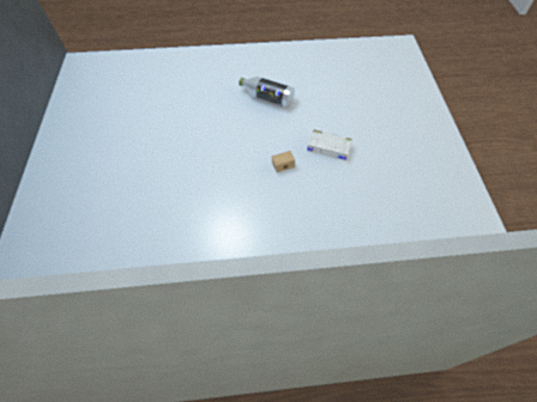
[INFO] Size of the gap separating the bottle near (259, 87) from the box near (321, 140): 13.3 cm
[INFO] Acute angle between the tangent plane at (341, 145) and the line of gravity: 89 deg
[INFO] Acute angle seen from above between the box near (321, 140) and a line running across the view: 20 deg
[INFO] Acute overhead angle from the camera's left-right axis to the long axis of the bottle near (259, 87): 26 deg
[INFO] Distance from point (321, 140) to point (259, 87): 28.0 cm
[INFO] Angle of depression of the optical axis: 58 deg
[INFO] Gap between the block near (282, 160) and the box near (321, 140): 5.6 cm
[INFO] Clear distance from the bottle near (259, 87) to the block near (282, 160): 19.1 cm
